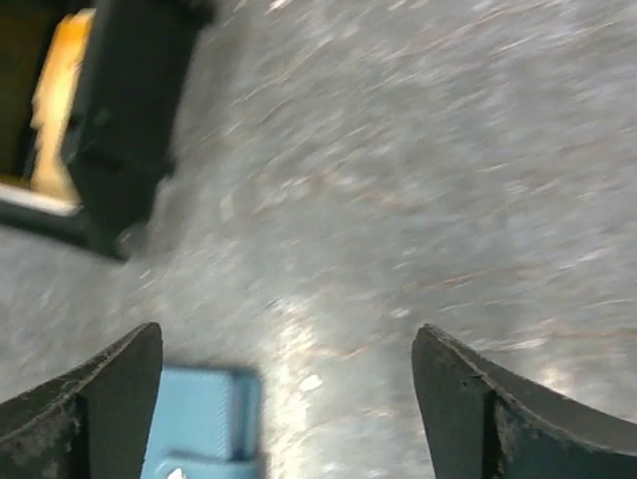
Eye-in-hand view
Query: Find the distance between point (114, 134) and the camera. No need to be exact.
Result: I'd estimate 25 cm.
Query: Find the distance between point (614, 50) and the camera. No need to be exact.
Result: I'd estimate 24 cm.
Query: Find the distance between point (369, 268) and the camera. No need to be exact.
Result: I'd estimate 26 cm.
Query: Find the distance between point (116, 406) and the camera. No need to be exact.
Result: I'd estimate 11 cm.
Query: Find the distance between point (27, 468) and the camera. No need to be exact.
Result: I'd estimate 7 cm.
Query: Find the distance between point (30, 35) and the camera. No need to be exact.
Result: I'd estimate 31 cm.
